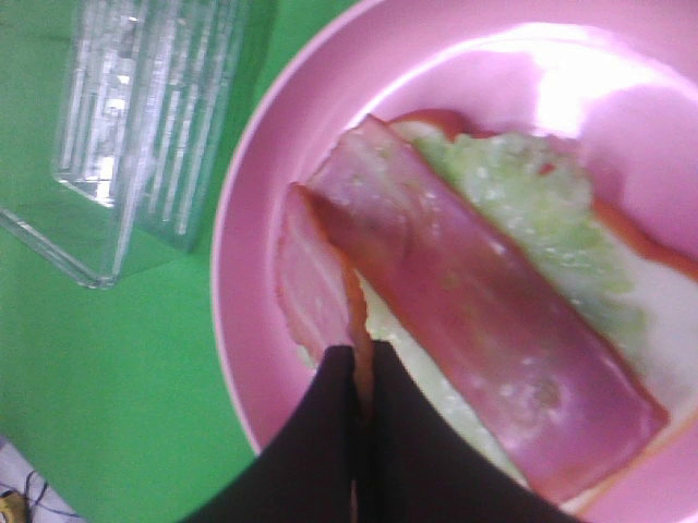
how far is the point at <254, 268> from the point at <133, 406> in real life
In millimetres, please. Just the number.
147
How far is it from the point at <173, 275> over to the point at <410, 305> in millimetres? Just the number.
152
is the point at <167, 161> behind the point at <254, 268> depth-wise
Yes.
